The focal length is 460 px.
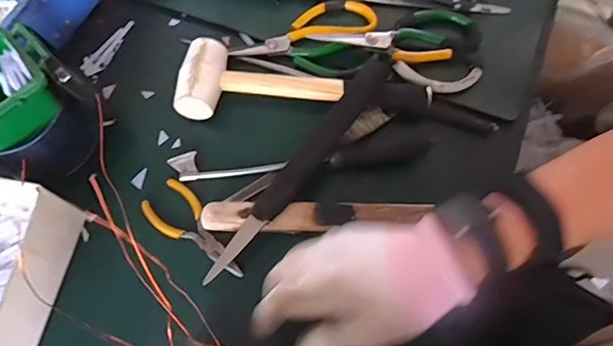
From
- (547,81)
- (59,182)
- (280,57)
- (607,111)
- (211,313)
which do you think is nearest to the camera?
(211,313)

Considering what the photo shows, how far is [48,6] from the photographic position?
506 millimetres

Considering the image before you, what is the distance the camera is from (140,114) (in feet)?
1.675

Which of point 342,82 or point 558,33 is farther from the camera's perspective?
point 558,33

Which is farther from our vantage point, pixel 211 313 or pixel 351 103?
pixel 351 103

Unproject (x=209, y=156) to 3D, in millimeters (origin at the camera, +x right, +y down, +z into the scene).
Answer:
(-101, -17, 487)

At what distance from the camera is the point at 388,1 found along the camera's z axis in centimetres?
55.1

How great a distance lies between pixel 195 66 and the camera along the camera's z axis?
1.564 ft

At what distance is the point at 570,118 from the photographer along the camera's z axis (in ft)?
3.333

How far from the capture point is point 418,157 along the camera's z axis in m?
0.484

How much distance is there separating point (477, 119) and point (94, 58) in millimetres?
438

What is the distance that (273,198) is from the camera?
439 millimetres

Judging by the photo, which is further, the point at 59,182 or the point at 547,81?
the point at 547,81

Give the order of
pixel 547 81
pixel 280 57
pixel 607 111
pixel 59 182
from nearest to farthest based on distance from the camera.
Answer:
pixel 59 182 < pixel 280 57 < pixel 607 111 < pixel 547 81

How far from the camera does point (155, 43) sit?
1.806 feet

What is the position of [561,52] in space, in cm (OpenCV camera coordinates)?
(51.4, -24.2, 93.6)

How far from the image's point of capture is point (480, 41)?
0.508 meters

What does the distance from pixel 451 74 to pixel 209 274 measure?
12.87 inches

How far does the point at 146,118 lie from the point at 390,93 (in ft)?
0.865

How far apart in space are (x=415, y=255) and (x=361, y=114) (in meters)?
0.200

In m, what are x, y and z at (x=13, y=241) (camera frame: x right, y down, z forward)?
(-0.271, 0.063, 0.430)

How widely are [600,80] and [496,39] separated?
1.839 ft

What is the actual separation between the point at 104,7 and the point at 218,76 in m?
0.215
